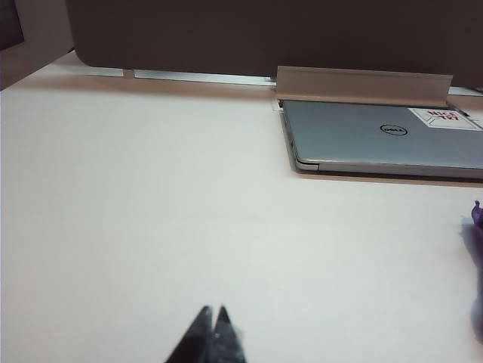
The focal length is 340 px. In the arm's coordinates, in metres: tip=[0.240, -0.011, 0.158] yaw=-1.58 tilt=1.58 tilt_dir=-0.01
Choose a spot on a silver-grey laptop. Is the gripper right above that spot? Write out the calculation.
Silver-grey laptop: at (346, 138)
Going straight down, the gripper lands: below the picture
Offset right in the picture ≈ 0.151 m
Offset up in the picture ≈ 0.407 m
Picture right, in the arm's axes = (cos(yaw), sin(yaw)) = (cos(-1.58), sin(-1.58)) = (-0.009, -1.000)
Picture up, in the arm's axes = (-sin(yaw), cos(yaw)) = (1.000, -0.009)
Move = offset right × picture right + offset up × picture up = 0.151 × (-0.009, -1.000) + 0.407 × (1.000, -0.009) = (0.406, -0.155) m
Goal = tip + move = (0.240, -0.011) + (0.406, -0.155) = (0.646, -0.166) m
Length of the move = √(0.406² + (-0.155)²) = 0.435 m
Lined up (within 0.02 m)? 0.435 ≥ 0.02, so no
